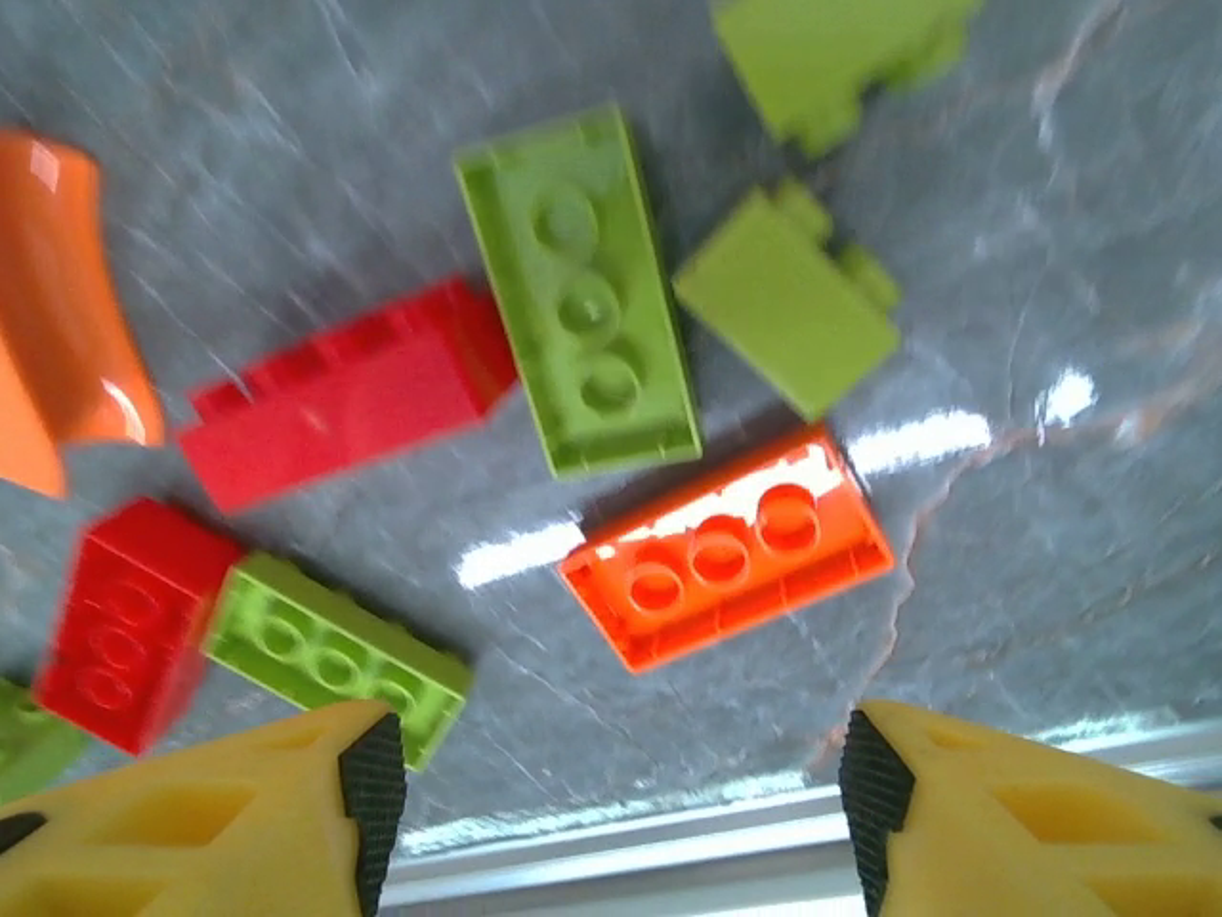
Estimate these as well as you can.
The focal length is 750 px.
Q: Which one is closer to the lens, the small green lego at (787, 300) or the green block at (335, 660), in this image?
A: small green lego
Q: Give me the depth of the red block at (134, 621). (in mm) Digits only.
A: 181
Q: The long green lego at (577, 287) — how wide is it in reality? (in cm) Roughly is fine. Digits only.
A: 3
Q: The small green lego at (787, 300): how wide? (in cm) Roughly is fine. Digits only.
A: 3
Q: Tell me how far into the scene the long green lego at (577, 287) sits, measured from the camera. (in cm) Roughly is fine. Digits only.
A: 14
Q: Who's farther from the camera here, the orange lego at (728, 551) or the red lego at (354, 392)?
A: orange lego
